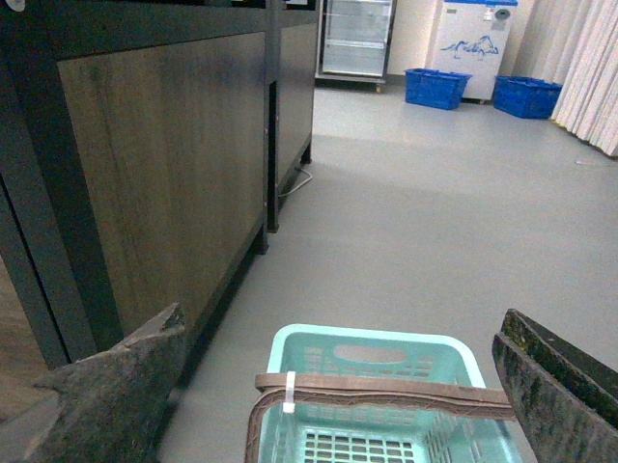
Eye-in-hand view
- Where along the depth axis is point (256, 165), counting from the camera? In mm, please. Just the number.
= 878
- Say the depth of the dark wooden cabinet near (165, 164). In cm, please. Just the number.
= 46.7
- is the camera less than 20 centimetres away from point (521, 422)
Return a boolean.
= true
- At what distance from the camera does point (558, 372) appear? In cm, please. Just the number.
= 7.8
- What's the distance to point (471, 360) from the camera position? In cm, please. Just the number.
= 55.4
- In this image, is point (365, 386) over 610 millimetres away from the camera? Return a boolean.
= false
